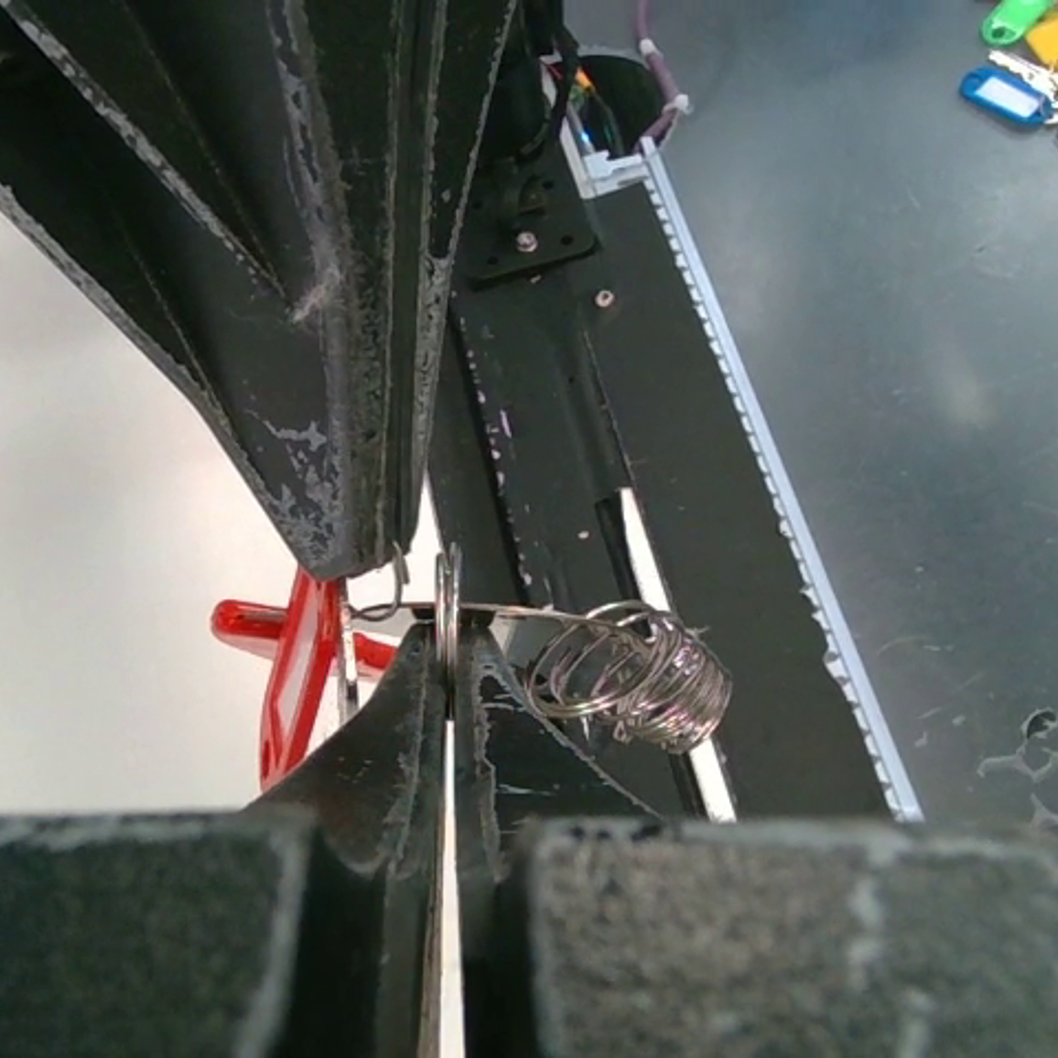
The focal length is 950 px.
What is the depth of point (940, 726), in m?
0.380
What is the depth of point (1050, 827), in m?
0.359
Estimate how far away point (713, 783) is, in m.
0.387
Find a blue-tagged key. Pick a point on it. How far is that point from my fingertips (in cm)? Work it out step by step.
Where the fingertips would meet: pixel (451, 645), depth ≈ 14.9 cm
Blue-tagged key: pixel (997, 89), depth ≈ 49.2 cm
Ahead = object depth - fingertip depth = 49.2 - 14.9 = 34.3 cm
Right of the fingertips ≈ 28.3 cm
Down from the fingertips ≈ -25.0 cm
Total distance = √(ahead² + right² + down²) = √(34.3² + 28.3² + (-25.0)²) = 51.0 cm
